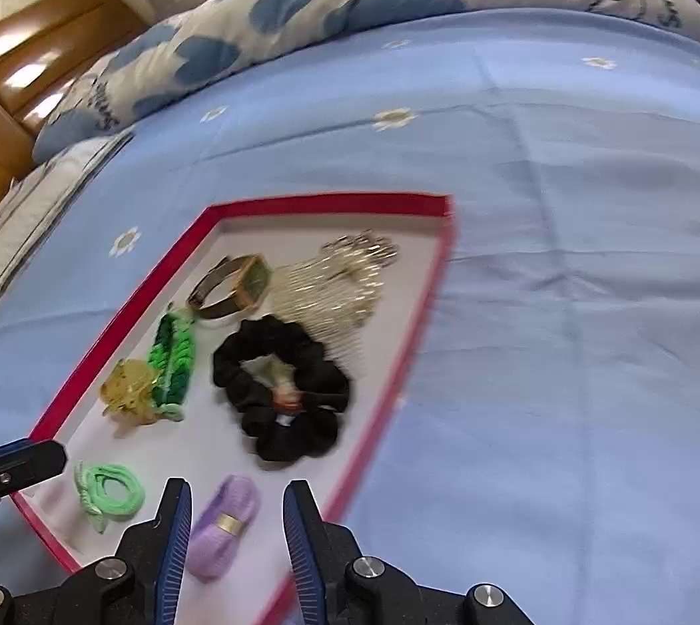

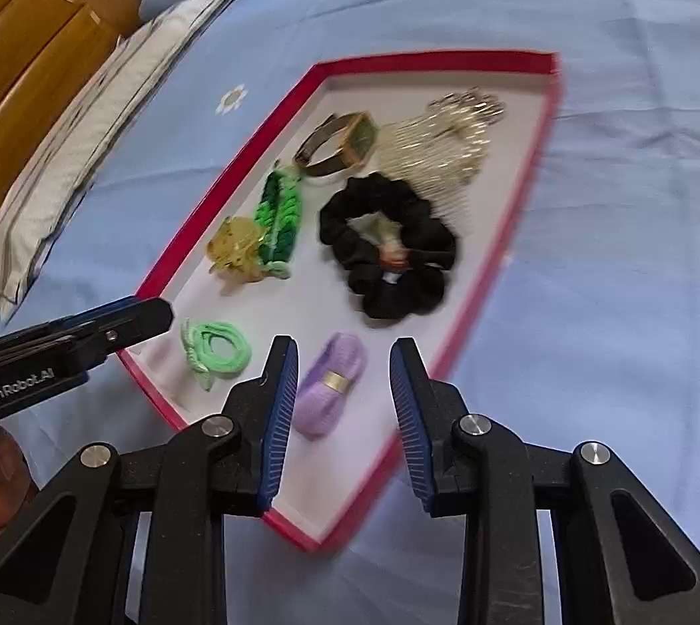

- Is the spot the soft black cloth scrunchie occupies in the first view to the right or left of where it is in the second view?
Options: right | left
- left
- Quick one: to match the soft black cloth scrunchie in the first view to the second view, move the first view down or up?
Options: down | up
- up
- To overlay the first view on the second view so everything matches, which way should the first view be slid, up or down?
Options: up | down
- up
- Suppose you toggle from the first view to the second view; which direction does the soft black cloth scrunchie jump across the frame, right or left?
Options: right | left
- right
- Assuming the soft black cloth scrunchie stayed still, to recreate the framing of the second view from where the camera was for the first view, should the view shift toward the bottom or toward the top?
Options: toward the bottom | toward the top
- toward the bottom
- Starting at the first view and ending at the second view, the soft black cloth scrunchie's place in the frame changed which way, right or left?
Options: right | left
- right
